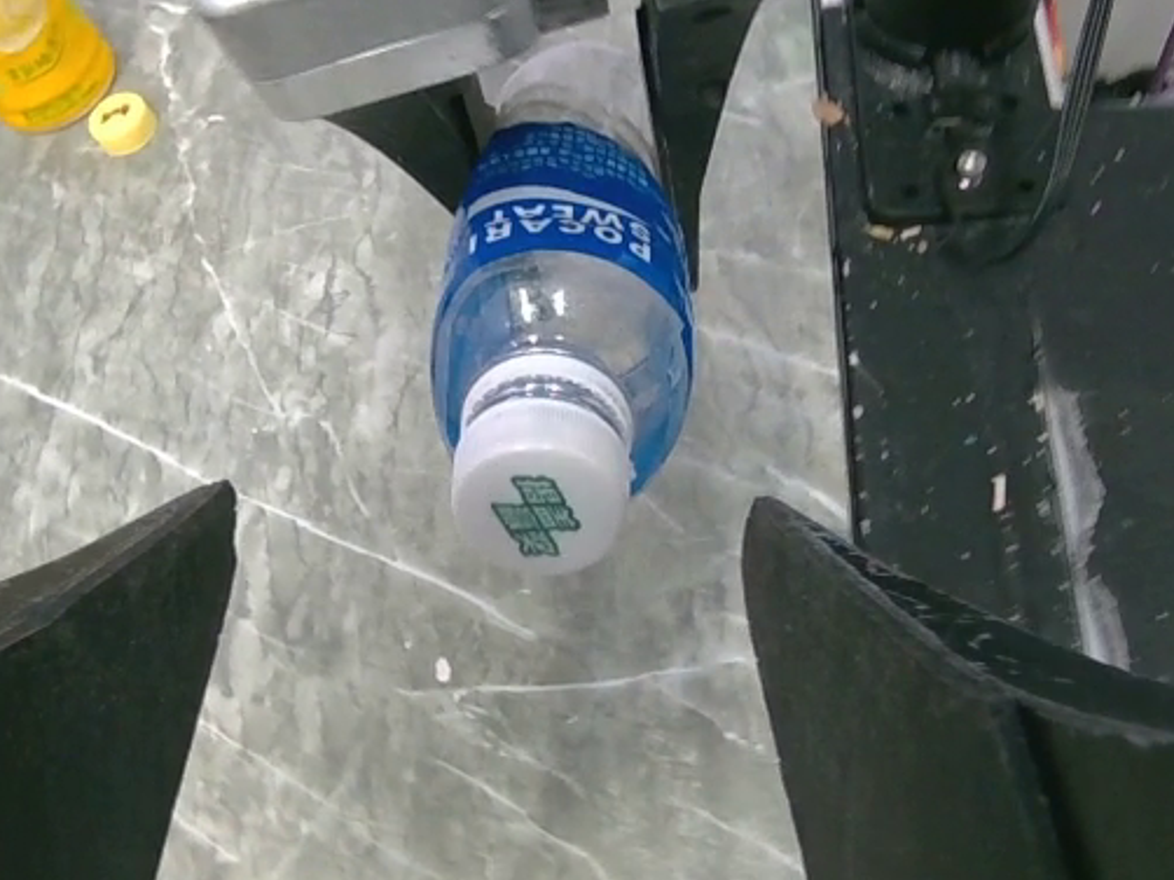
> If something struck the yellow cap @ (120, 122) on its left as seen in the photo, would the yellow cap @ (120, 122) move toward the middle or the edge of the frame?
the middle
> Is it correct to say that the white cap @ (541, 478) sits nearer to the camera than the yellow cap @ (120, 122)?
yes
> True or false: from the camera, it is false that the white cap @ (541, 478) is left of the yellow cap @ (120, 122)?
true
> Compared with the yellow cap @ (120, 122), does the white cap @ (541, 478) need the focus ring turned more toward infinity?
no
